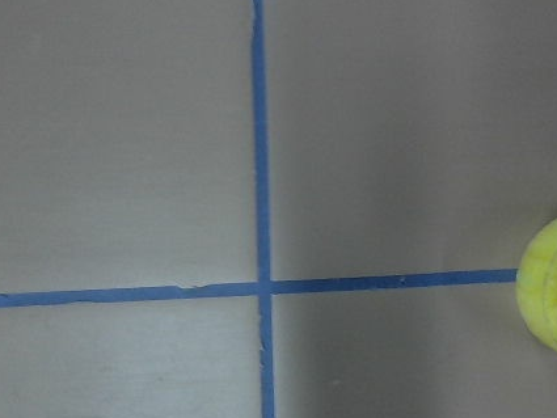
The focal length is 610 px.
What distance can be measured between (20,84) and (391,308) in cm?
28.7

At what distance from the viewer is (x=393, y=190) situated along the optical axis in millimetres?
405

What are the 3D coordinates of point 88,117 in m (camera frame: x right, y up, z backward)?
(-0.125, 0.060, -0.408)

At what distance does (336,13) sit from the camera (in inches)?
15.71

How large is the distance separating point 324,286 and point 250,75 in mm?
149

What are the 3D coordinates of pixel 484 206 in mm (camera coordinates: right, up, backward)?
(139, 2, -404)

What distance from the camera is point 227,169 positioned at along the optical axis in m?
0.41

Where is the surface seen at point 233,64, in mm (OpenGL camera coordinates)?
(-29, 94, -403)

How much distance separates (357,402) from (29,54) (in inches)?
12.57

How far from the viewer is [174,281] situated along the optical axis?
412 millimetres

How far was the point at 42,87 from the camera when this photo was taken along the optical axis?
16.04 inches

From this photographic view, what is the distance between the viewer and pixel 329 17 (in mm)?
399

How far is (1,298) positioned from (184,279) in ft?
0.41

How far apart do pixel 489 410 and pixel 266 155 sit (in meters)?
0.23

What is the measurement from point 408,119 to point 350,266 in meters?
0.10

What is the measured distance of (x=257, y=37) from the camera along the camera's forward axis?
40.2cm

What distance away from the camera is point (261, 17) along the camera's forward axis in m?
0.40

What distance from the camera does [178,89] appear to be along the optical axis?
0.41 m
